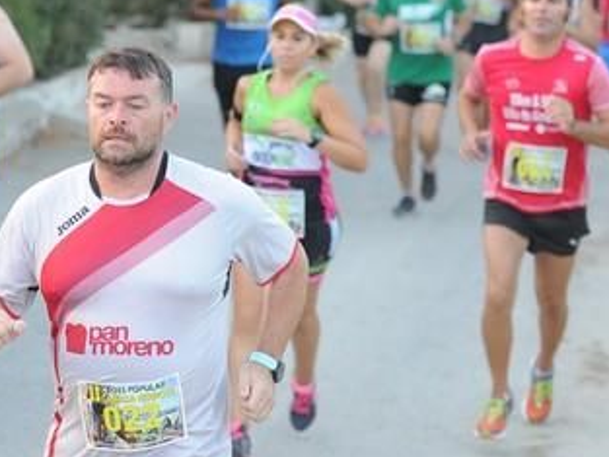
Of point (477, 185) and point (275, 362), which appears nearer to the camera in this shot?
point (275, 362)

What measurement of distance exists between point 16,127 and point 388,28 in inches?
129

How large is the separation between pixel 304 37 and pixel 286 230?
10.4 ft

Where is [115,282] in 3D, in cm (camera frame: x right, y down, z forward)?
(-47, 14, 509)

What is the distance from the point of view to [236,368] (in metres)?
5.89

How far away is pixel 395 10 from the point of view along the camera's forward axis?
1549 centimetres

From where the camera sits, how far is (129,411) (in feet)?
16.7

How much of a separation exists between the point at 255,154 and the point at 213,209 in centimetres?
346

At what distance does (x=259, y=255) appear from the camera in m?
5.32

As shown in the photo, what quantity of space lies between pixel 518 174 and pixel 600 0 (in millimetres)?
10161

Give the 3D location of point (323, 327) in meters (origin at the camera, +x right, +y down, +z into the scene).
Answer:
(0.11, 0.55, 11.28)

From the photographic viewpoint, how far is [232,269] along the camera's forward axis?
5844 millimetres

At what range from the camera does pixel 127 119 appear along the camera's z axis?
5.14 m

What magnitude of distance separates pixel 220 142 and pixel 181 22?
593cm

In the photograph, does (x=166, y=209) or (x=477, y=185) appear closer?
(x=166, y=209)

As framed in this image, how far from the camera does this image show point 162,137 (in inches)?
209

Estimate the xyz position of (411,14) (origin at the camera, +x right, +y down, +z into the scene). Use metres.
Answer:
(0.79, -1.59, 15.27)

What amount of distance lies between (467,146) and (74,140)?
8.33 metres

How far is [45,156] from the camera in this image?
54.3 ft

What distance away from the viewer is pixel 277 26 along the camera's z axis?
8.54 meters
